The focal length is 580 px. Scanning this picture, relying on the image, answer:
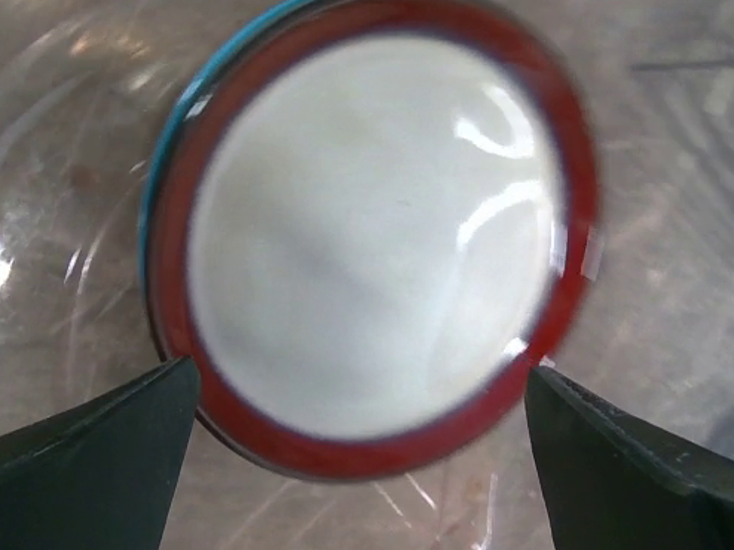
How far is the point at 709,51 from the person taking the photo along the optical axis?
318 mm

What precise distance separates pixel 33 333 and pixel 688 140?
0.345m

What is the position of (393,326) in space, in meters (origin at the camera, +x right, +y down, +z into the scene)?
(0.012, 0.024, 0.267)

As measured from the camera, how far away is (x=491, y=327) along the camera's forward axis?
29.0 cm

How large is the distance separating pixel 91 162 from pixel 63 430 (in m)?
0.137

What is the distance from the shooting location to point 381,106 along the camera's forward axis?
231mm

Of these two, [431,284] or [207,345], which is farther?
[431,284]

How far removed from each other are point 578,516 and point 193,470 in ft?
0.658

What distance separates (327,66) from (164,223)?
0.080 m

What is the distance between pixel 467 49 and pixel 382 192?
6.3cm

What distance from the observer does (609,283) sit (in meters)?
0.341

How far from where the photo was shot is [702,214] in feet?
1.174

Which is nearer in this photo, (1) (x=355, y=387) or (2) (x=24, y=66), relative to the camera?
(2) (x=24, y=66)

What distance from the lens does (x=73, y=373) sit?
0.227 m

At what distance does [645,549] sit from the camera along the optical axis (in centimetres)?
7.8

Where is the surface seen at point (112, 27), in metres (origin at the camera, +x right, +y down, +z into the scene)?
(-0.085, -0.083, 0.200)

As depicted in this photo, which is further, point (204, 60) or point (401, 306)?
point (401, 306)

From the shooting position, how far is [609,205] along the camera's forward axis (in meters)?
0.322

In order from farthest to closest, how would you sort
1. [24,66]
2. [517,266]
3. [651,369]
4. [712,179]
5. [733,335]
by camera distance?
1. [733,335]
2. [651,369]
3. [712,179]
4. [517,266]
5. [24,66]

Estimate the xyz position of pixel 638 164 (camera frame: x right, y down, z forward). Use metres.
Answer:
(0.151, -0.062, 0.322)

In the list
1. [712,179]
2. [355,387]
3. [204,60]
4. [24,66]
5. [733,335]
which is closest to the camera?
[24,66]

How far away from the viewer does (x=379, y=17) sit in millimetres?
204

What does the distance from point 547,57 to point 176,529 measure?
0.865 ft
